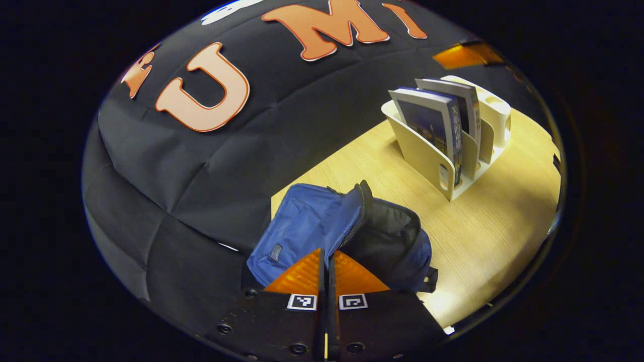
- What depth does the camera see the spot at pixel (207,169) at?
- Roughly 0.497 meters.
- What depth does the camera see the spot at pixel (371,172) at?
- Roughly 0.485 meters.
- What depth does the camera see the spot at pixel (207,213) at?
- Roughly 0.528 meters.
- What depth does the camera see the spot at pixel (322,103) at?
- Roughly 0.464 meters.
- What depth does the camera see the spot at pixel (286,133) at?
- Roughly 0.516 meters.
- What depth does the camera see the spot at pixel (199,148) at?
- Roughly 0.444 meters.
